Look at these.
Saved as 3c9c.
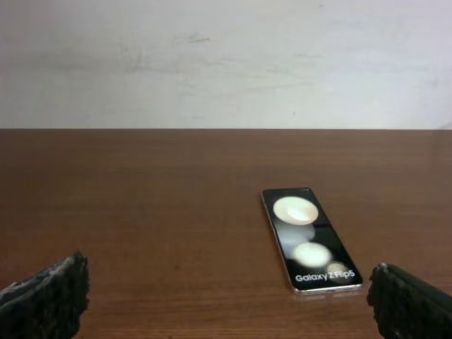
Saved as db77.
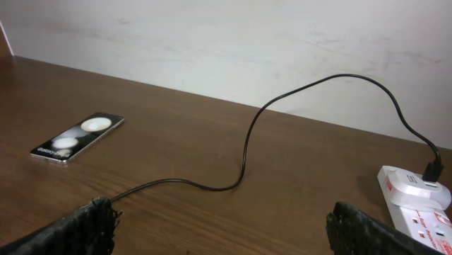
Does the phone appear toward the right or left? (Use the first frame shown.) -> Right.
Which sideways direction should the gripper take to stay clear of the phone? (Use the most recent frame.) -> Right.
